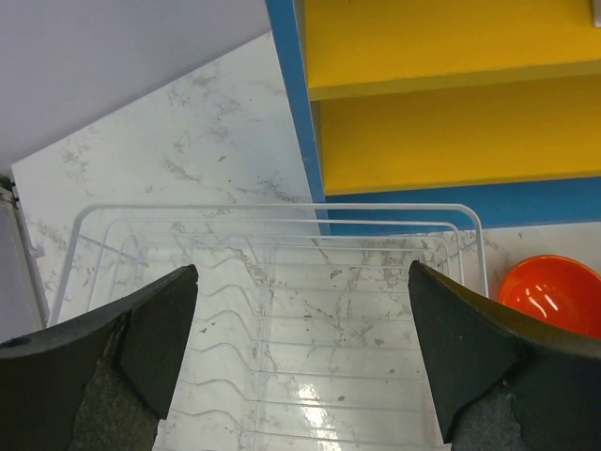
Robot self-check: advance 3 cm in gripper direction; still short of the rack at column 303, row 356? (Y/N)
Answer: Y.
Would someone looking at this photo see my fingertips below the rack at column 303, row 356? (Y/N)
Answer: N.
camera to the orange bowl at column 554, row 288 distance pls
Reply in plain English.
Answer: I'd say 38 cm.
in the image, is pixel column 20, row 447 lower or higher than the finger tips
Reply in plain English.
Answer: In the image, pixel column 20, row 447 appears lower than the finger tips.
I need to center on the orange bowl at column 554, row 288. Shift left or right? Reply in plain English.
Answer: right
